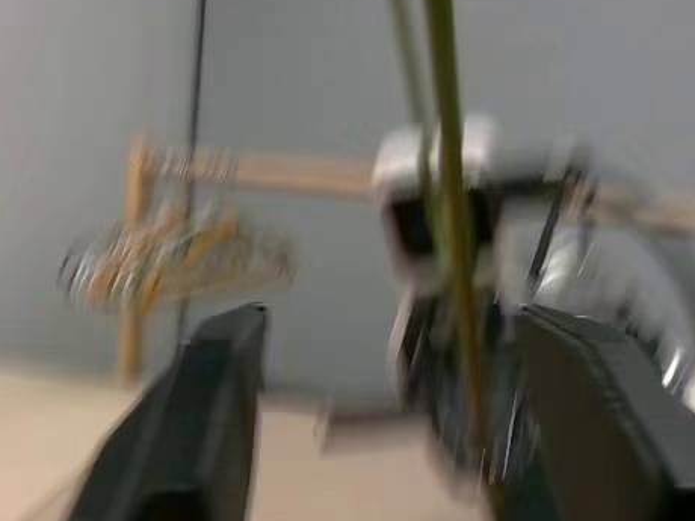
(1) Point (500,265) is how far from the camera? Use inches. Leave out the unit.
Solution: 9.8
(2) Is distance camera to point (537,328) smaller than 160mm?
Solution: yes
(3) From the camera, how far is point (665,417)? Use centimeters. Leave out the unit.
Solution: 7.3
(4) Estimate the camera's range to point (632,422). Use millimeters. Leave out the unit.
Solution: 72
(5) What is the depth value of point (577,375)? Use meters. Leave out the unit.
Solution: 0.078
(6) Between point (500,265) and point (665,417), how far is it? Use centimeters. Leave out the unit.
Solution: 17.9
